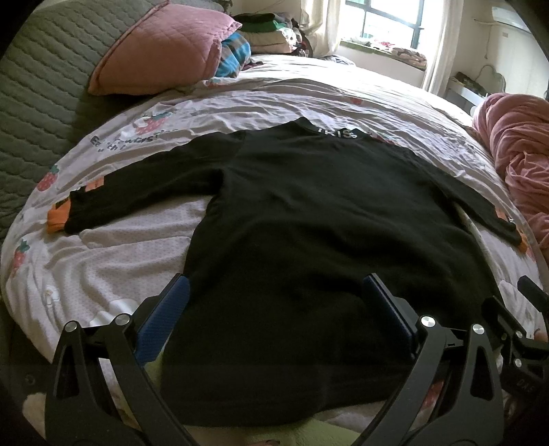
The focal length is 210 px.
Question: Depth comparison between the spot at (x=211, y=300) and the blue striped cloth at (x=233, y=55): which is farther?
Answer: The blue striped cloth at (x=233, y=55)

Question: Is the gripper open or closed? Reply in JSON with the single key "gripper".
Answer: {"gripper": "open"}

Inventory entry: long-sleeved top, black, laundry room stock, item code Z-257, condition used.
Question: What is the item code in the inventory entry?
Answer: The item code is Z-257.

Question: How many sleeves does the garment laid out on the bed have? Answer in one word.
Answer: Two

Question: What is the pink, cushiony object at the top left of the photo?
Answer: a pillow

